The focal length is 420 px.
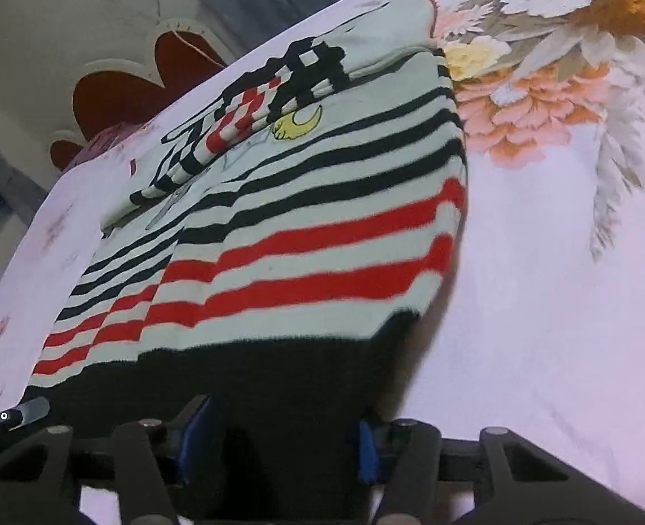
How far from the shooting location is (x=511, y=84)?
0.740 ft

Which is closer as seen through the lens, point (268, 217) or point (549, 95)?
point (549, 95)

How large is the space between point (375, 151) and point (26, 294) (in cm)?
65.3

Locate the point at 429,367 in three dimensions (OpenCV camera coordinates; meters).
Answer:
(0.039, 0.036, 0.142)

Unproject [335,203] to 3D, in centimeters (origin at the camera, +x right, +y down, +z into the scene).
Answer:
(0.7, -3.4, 23.7)

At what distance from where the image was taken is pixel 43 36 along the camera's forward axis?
1623 millimetres

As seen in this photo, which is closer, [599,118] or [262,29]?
[599,118]

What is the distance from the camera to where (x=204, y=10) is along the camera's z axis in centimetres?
156.7

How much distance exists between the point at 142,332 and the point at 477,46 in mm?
326

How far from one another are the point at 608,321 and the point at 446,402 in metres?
0.06

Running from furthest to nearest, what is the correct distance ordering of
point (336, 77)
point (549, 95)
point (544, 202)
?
point (336, 77) → point (549, 95) → point (544, 202)

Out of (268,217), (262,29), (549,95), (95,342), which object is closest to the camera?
(549,95)

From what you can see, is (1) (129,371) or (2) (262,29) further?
(2) (262,29)

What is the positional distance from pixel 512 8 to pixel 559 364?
12.65 inches

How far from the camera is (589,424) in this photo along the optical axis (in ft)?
0.33

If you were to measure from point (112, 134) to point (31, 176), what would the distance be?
0.90m

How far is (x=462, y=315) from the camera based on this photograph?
0.15 meters

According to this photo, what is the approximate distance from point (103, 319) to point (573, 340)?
0.35 m

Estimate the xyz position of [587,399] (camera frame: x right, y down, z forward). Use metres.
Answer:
(0.083, 0.039, 0.104)

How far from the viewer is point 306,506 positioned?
0.12m

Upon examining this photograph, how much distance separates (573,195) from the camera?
0.15 m

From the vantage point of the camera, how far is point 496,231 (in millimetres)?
165

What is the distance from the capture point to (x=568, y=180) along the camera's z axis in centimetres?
15.9
